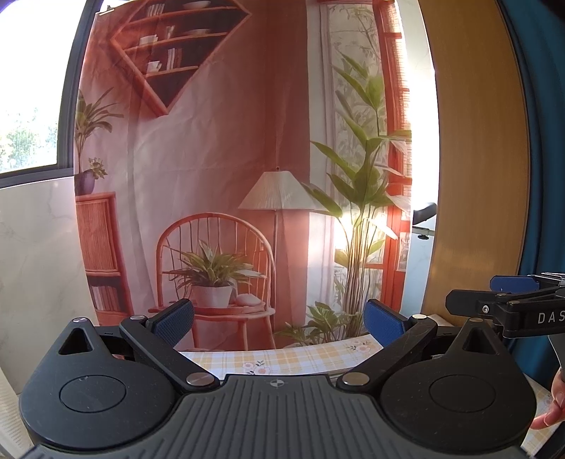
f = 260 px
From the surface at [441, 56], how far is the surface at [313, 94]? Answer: About 0.472 m.
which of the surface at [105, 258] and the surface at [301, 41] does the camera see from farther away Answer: The surface at [105, 258].
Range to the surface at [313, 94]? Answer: About 0.754 m.
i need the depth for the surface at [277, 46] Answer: About 0.706 m.
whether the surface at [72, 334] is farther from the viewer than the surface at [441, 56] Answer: No.
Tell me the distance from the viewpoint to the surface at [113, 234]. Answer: About 0.810 m.
